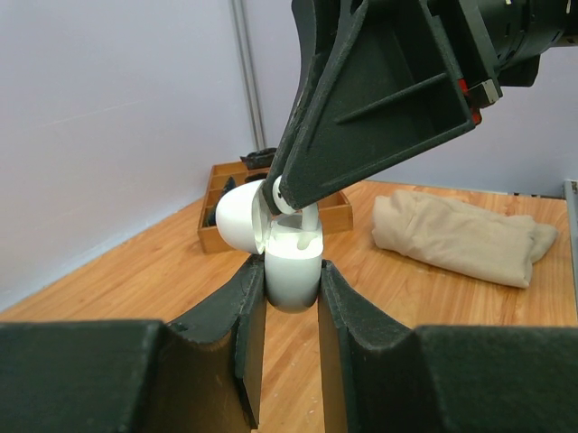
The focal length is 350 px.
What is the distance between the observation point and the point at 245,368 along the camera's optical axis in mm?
76

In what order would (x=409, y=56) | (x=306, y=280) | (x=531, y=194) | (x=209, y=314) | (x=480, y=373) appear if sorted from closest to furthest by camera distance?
(x=480, y=373) < (x=209, y=314) < (x=306, y=280) < (x=409, y=56) < (x=531, y=194)

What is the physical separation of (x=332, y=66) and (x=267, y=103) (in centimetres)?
87.3

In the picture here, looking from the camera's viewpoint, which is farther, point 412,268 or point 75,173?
point 75,173

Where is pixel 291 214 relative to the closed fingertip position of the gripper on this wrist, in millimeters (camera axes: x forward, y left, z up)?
(-17, 0, 21)

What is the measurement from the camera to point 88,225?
0.651 meters

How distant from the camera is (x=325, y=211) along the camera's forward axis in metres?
0.591

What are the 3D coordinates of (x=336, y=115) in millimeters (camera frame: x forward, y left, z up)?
(129, -15, 38)

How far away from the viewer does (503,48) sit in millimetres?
171

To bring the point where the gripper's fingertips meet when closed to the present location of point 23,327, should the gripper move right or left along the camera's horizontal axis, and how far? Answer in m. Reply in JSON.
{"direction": "left", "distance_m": 0.026}

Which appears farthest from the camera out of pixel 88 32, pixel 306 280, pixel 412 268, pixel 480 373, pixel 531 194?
pixel 531 194

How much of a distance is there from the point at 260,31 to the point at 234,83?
14.2cm

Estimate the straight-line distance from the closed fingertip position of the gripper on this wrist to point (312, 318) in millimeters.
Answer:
304

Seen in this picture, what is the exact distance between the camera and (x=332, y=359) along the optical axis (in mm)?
76

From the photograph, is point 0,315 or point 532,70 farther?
point 0,315

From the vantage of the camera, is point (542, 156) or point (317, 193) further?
point (542, 156)

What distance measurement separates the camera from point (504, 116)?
26.81 inches

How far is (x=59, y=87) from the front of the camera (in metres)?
0.573

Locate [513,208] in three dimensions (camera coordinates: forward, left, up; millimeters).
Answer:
(610, -382, 19)

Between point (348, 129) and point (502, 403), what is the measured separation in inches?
4.40

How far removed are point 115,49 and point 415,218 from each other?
0.608 meters

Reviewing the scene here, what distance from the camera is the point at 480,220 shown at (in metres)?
0.530

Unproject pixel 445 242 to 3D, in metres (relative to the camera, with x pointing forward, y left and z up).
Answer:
(0.493, -0.212, -0.032)

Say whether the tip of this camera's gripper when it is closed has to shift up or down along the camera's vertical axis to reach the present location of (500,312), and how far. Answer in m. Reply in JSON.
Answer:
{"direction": "down", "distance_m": 0.089}

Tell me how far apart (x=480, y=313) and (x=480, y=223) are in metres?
0.166

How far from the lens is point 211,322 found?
0.078 metres

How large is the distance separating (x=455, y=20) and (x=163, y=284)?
0.511m
